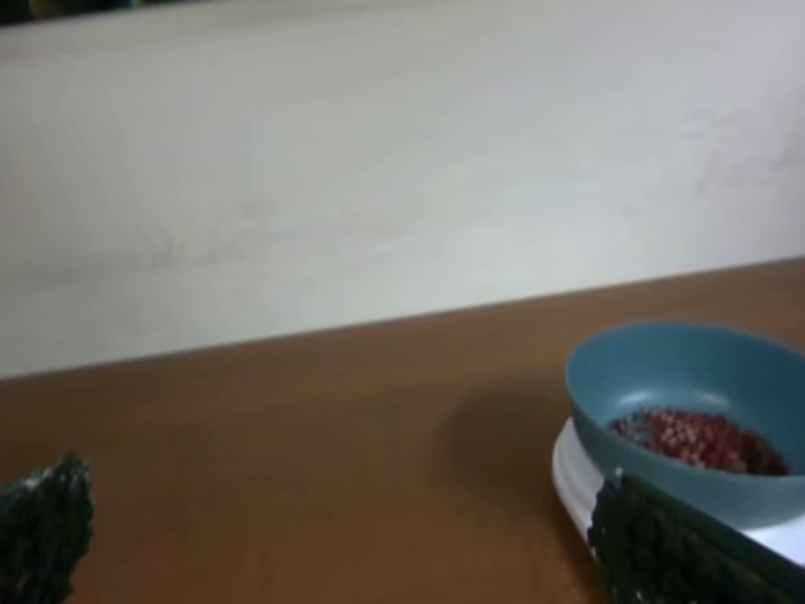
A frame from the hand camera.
* **forward reach from the fingertips to the bowl at (725,371) (mm):** 270
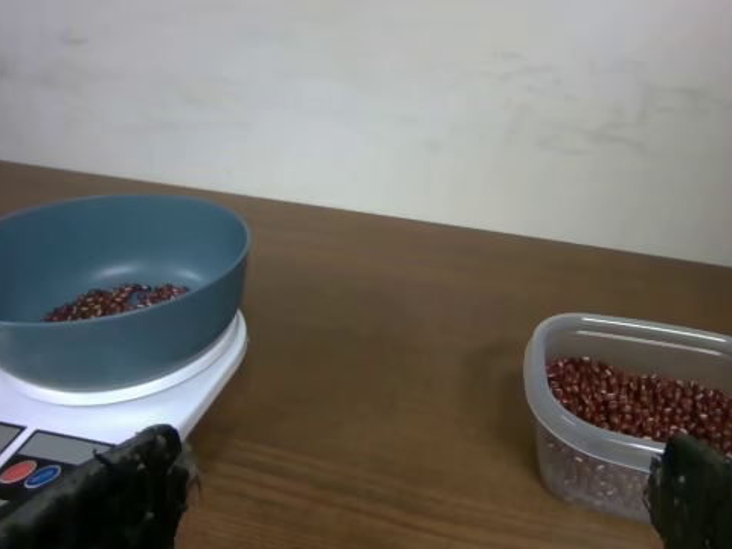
* **forward reach from the fingertips to the scale at (25,432) (mm):** 140
